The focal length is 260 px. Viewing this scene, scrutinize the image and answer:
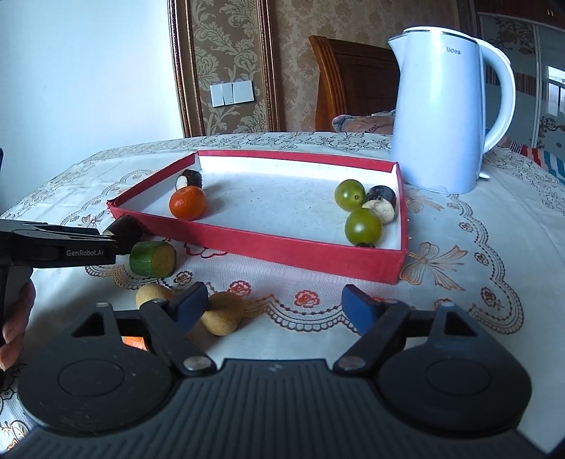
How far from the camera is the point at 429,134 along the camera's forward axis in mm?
295

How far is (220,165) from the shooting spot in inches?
16.11

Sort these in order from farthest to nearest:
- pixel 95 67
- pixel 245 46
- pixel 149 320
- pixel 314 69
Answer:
pixel 314 69, pixel 245 46, pixel 95 67, pixel 149 320

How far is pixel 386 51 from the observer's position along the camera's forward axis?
3.964 feet

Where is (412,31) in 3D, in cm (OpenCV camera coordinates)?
(18.6, -25.9, 24.7)

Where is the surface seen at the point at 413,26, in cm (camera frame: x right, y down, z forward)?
(98.2, -139.3, 127.2)

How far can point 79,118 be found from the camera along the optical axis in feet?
2.468

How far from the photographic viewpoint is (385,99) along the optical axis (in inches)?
49.08

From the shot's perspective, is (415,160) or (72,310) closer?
(72,310)

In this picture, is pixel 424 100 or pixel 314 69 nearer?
pixel 424 100

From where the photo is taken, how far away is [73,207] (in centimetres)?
37.0

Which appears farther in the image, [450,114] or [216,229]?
[450,114]

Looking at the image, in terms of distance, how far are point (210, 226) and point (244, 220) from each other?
0.218ft

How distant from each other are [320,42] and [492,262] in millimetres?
1206

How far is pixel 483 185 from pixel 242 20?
3.294ft

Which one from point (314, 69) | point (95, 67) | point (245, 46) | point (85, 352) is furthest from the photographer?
point (314, 69)

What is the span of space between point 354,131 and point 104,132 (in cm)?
100.3

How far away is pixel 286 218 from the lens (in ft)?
0.908

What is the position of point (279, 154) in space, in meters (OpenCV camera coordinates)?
(0.007, -0.099, 0.370)

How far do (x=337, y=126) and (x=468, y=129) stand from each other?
0.867 meters

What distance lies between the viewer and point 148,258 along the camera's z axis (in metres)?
0.198

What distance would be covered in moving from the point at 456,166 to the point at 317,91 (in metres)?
1.051

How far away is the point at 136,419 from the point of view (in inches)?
1.36
